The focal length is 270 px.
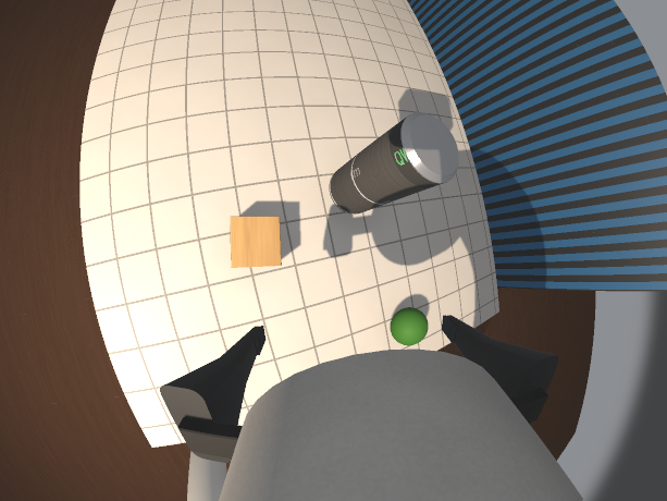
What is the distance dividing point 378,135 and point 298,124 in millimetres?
100

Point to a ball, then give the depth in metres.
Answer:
[409,326], 0.260 metres

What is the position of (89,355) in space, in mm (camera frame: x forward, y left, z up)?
(674, 939, -402)

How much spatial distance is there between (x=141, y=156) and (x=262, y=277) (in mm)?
172

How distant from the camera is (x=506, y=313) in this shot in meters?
1.536

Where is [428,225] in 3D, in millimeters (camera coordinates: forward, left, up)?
(325, -120, 31)

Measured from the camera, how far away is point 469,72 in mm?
461

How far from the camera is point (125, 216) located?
0.646 feet

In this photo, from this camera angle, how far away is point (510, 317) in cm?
155.9

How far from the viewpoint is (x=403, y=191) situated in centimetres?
19.0

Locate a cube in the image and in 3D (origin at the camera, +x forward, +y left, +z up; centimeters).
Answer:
[255, 241], at (20.6, 6.2, 0.7)

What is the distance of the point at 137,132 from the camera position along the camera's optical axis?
0.659 feet

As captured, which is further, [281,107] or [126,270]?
[281,107]

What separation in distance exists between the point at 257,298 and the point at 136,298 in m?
0.118

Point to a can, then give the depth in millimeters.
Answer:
[396,165], 168 millimeters

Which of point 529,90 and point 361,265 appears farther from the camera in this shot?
point 529,90

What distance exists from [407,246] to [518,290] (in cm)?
182.3

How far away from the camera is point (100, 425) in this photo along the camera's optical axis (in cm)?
64.2

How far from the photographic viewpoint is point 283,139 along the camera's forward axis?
0.259 metres

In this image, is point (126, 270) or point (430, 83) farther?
point (430, 83)
